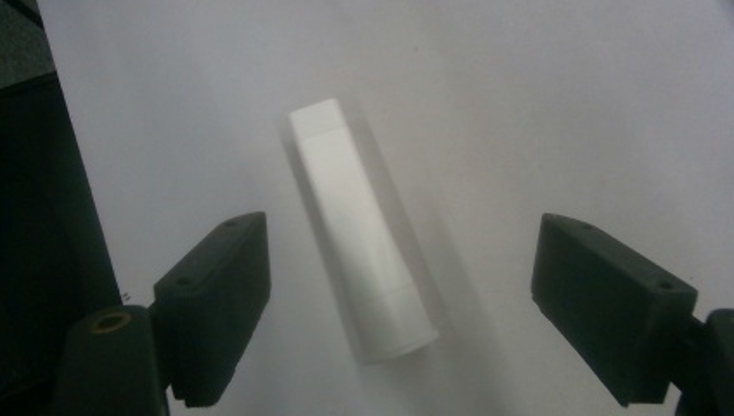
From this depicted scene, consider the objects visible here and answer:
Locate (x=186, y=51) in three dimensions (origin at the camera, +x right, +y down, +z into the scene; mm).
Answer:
(-77, -67, 159)

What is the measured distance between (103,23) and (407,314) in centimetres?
17.6

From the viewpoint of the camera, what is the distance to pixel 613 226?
0.472 ft

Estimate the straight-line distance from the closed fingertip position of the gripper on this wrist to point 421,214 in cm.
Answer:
3.5

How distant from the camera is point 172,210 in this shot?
146 millimetres

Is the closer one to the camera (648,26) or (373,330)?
(373,330)

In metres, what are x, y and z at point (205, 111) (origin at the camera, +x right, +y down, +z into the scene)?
(-0.066, -0.039, 0.154)

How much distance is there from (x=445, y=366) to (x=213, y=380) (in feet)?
0.30

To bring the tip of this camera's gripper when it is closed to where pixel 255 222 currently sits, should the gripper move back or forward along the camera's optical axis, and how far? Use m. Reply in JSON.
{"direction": "back", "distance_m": 0.021}

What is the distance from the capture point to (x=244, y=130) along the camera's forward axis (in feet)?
0.50

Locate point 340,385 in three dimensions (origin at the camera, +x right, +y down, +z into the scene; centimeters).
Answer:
(-0.9, 6.3, 13.4)

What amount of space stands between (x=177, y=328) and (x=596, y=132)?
161mm

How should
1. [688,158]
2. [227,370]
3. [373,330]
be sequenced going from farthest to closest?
1. [688,158]
2. [373,330]
3. [227,370]

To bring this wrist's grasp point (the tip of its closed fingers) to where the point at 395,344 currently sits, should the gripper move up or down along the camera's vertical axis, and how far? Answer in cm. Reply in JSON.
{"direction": "down", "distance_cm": 3.4}

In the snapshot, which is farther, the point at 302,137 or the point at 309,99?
the point at 309,99

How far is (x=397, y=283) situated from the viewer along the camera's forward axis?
0.389 ft

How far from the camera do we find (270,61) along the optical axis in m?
0.16

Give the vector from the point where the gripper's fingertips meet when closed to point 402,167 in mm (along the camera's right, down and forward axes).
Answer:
(5, -23, 36)

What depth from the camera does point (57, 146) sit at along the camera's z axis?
11.23 inches

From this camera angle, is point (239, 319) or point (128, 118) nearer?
point (239, 319)

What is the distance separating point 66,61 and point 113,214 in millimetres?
72

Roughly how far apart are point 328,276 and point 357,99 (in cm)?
7.2

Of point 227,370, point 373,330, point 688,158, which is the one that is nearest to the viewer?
point 227,370

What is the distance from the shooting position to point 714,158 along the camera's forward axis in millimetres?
149

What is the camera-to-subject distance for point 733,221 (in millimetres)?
144

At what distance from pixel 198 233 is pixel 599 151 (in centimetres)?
16.1

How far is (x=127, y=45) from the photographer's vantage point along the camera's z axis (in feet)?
0.52
